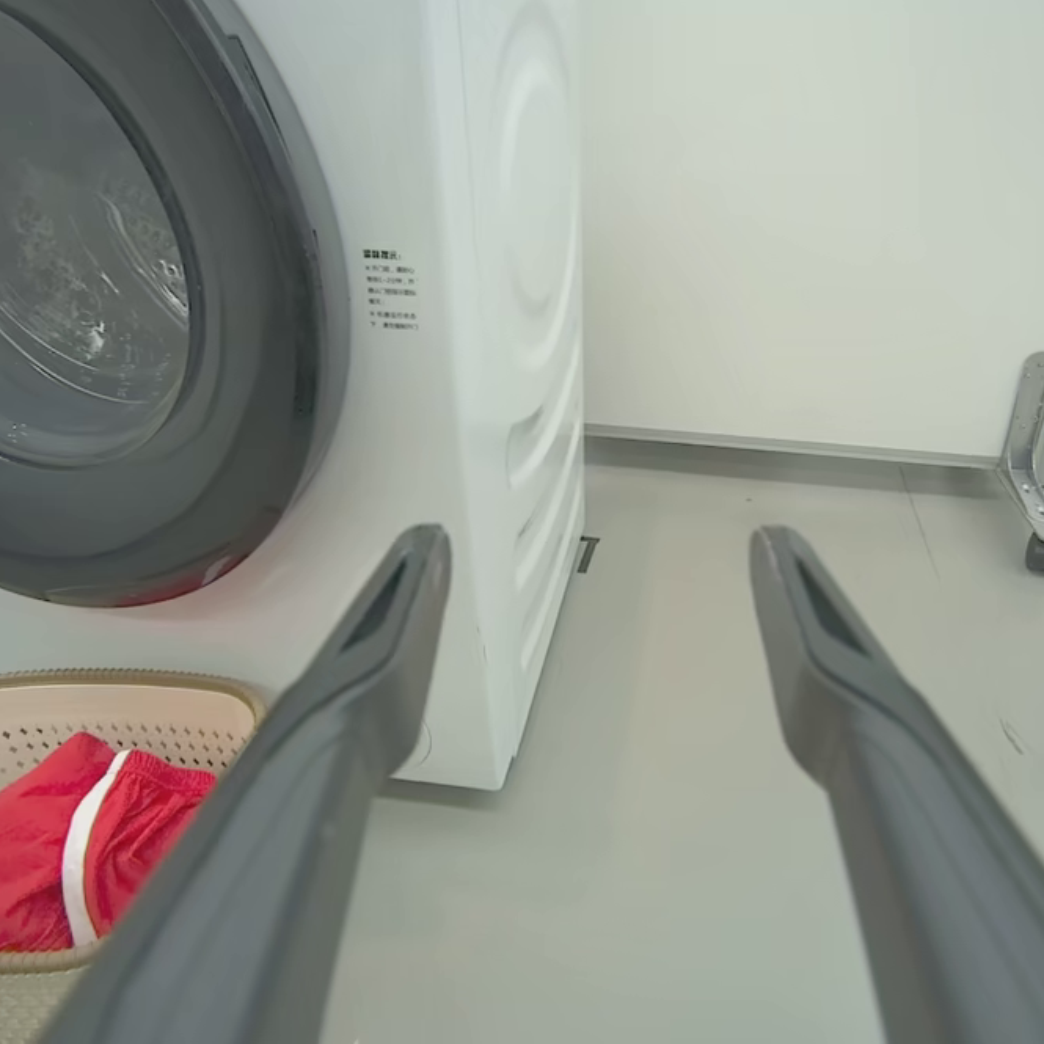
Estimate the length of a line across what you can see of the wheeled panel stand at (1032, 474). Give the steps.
True size ≈ 24.5 cm
Edge pixels: (1023, 368), (1041, 572)
Size in pixels = √((1041 - 1023)² + (572 - 368)²) = 205 px
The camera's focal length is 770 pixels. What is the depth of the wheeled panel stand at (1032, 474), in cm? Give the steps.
Depth = focal length × true size / size in pixels = 770 × 24.5 / 205 = 92.0 cm
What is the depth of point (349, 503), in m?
0.491
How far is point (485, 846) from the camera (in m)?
0.605
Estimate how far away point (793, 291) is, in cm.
92.6
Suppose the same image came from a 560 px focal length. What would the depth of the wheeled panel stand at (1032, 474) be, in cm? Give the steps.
Depth = focal length × true size / size in pixels = 560 × 24.5 / 205 = 66.9 cm
